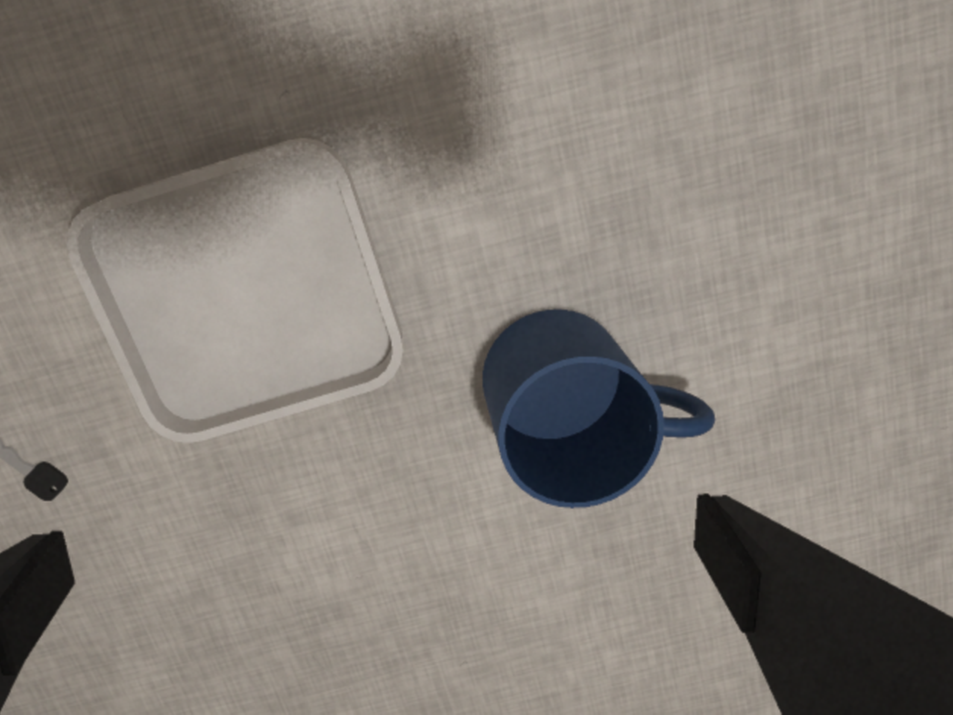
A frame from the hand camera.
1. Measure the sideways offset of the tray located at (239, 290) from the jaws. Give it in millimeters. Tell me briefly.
Maybe 89 mm to the left.
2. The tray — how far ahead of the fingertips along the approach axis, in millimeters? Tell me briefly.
Something like 298 mm.
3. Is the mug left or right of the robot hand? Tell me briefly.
Right, no doubt.
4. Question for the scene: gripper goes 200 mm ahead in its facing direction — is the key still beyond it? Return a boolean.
true
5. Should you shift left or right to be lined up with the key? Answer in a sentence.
That's left.
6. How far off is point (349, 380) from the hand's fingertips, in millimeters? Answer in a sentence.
Distance is 307 mm.
